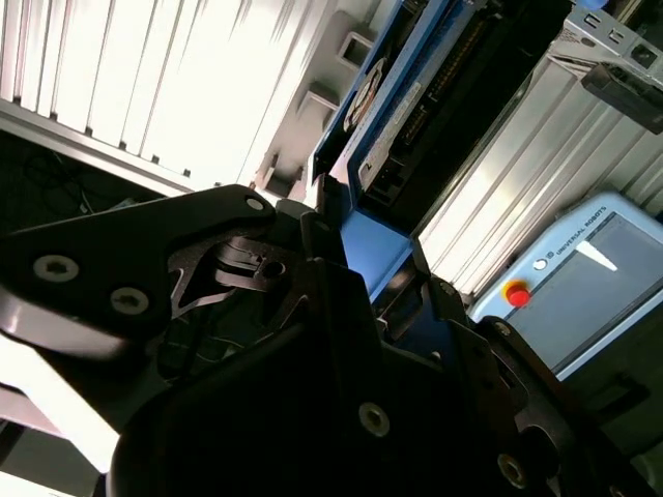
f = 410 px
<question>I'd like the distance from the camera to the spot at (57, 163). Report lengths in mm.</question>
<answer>1333 mm</answer>
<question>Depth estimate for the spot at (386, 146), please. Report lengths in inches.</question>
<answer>5.3 in</answer>
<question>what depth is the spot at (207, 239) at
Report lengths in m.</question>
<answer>0.093 m</answer>
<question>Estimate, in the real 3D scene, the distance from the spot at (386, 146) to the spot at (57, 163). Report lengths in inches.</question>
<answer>60.1 in</answer>
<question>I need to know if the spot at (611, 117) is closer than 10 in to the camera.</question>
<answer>no</answer>
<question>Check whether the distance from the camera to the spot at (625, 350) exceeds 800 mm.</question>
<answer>yes</answer>
